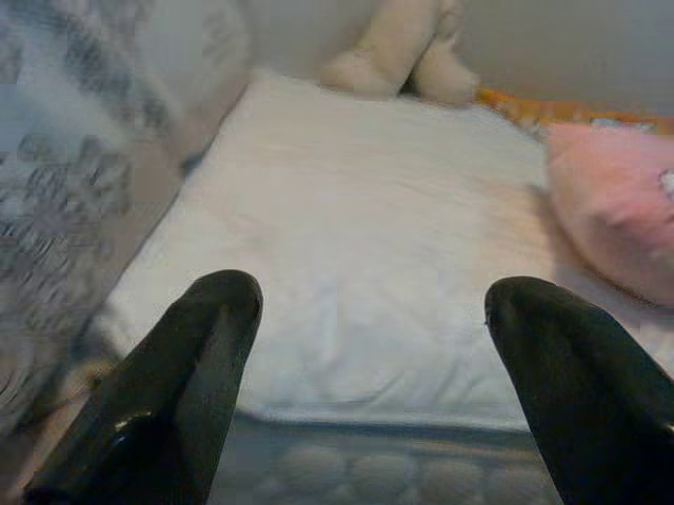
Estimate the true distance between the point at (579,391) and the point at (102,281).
approx. 0.360 meters
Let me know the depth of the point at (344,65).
approx. 0.935 meters
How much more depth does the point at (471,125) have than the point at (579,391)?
approx. 0.812 meters
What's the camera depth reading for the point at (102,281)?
approx. 0.345 meters
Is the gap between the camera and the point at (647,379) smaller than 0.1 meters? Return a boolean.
true
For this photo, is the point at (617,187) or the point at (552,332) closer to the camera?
the point at (552,332)
